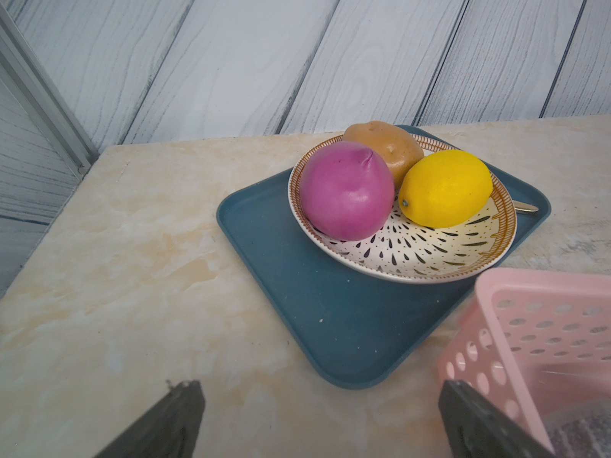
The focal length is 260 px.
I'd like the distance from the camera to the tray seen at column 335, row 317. Approx. 19 cm.
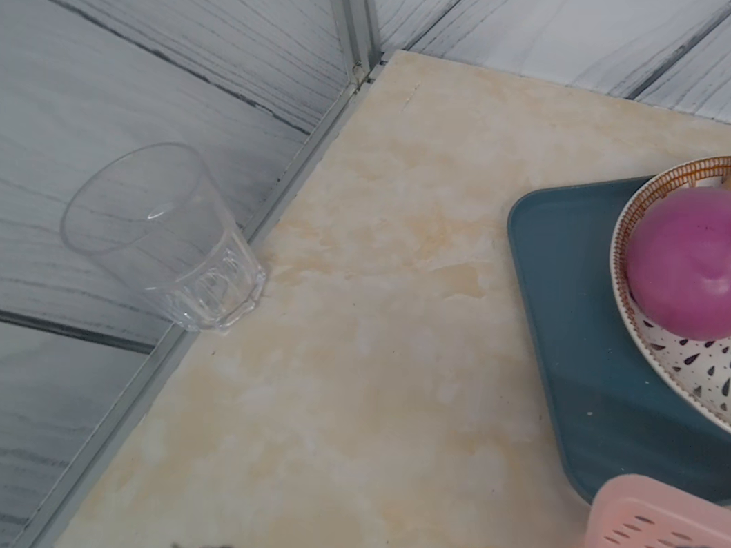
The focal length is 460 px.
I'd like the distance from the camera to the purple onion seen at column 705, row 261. Approx. 22 cm.
